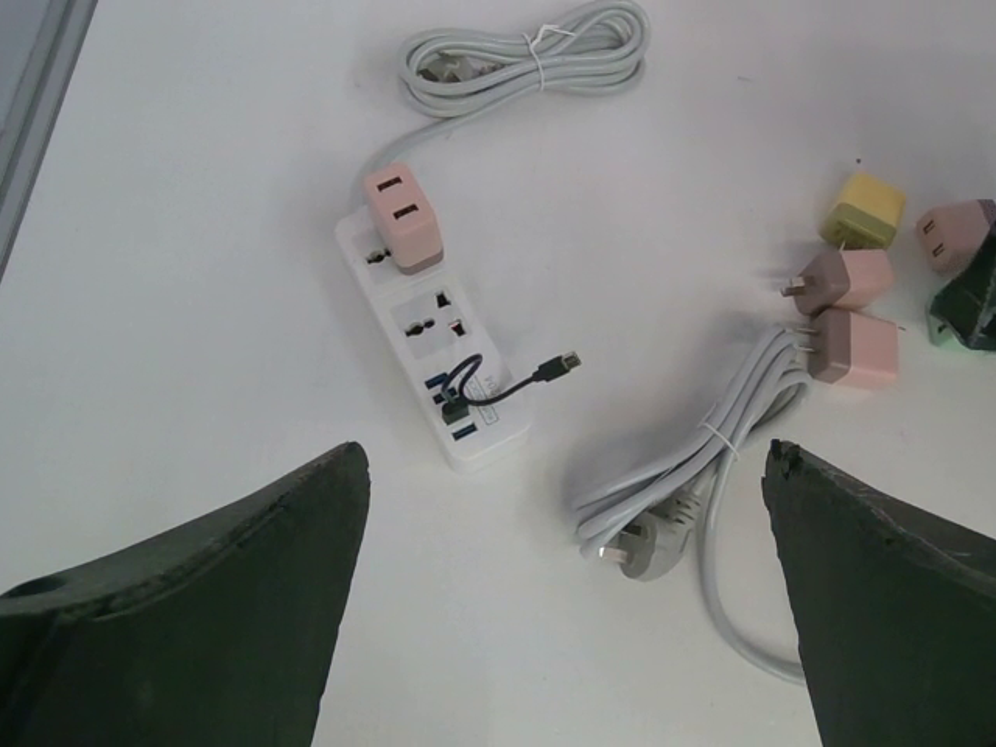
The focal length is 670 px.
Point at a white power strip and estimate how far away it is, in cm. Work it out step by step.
Pixel: (425, 315)
Edge pixels: (394, 352), (473, 310)
Apparent size = sqrt((473 - 394)^2 + (352 - 310)^2) = 89 px
Physical size: about 4.9 cm
Depth = focal length * physical size / apparent size = 670 * 4.9 / 89 = 36.9 cm
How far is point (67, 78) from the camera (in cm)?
43.6
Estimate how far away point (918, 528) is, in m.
0.093
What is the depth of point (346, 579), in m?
0.133
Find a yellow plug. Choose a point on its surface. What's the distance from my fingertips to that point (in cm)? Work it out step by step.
Where the fingertips would meet: at (566, 456), depth: about 14.9 cm
Yellow plug: at (864, 217), depth: about 42.6 cm
Ahead = object depth - fingertip depth = 42.6 - 14.9 = 27.7 cm
Right of the fingertips: about 18.8 cm
Down from the fingertips: about -12.0 cm
Distance = sqrt(ahead^2 + right^2 + down^2) = sqrt(27.7^2 + 18.8^2 + (-12.0)^2) = 35.6 cm
